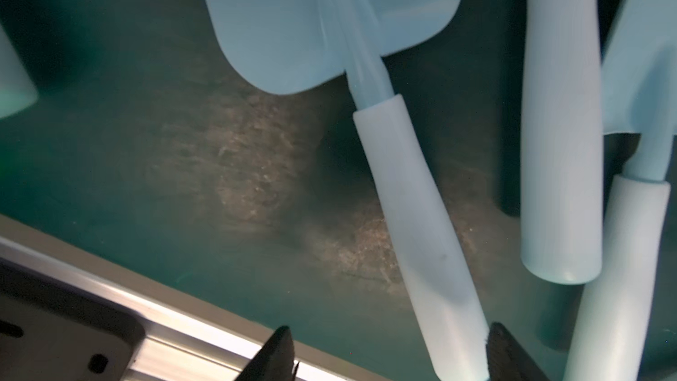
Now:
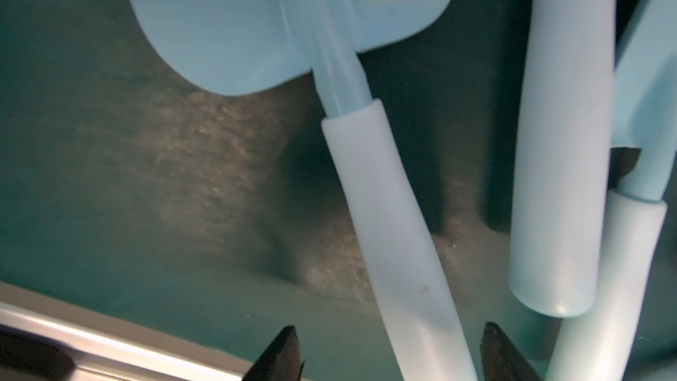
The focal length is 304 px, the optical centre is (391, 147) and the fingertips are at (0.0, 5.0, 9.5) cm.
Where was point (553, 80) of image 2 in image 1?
[548, 71]
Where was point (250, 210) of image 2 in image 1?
[293, 194]
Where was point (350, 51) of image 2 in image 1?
[375, 55]
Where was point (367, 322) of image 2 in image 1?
[393, 302]
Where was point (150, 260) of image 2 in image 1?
[210, 238]
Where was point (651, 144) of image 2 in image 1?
[650, 129]
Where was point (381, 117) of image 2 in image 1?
[402, 109]
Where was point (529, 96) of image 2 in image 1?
[529, 86]
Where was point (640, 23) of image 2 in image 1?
[625, 22]
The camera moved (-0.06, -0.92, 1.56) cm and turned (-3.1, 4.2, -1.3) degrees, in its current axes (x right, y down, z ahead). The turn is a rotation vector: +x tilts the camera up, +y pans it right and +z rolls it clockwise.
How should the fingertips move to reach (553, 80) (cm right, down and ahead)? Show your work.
Same point in image 1: (548, 71)
Lens distortion: small
Without the rotation = (548, 71) rotated by (3.1, -4.2, 1.3) degrees = (525, 60)
Parallax in x = 525 - 553 = -28 px
Pixels from centre = 525 - 391 = 134 px
Depth = (focal length * move right - pixels from centre * move ahead) / parallax = (304 * (-0.06) - 134 * 1.56) / (-28) = (-18.24 - 209.04) / (-28) = -227.28 / (-28) = 8.1 cm
Right of the camera = (x - centre x) * depth / focal length = (553 - 391) * 8.1 / 304 = 4.3 cm
Down from the camera = (y - centre y) * depth / focal length = (80 - 147) * 8.1 / 304 = -1.8 cm
Offset = (right, down, depth) - fingertips = (4.3, -1.8, 8.1) - (0.0, 5.0, 9.5) = (4.3, -6.8, -1.4) cm
Would closing now pinch that exact spot? no
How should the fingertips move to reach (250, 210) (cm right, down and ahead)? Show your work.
Same point in image 1: (293, 194)
Lens distortion: small
Without the rotation = (293, 194) rotated by (3.1, -4.2, 1.3) degrees = (268, 176)
Parallax in y = 176 - 210 = -34 px
Pixels from centre = 176 - 147 = 29 px
Depth = (focal length * move down - pixels from centre * move ahead) / parallax = (304 * (-0.92) - 29 * 1.56) / (-34) = (-279.68 - 45.24) / (-34) = -324.92 / (-34) = 9.6 cm
Right of the camera = (x - centre x) * depth / focal length = (250 - 391) * 9.6 / 304 = -4.5 cm
Down from the camera = (y - centre y) * depth / focal length = (210 - 147) * 9.6 / 304 = 2.0 cm
Offset = (right, down, depth) - fingertips = (-4.5, 2.0, 9.6) - (0.0, 5.0, 9.5) = (-4.5, -3.0, 0.1) cm
Would closing now pinch that exact spot? no
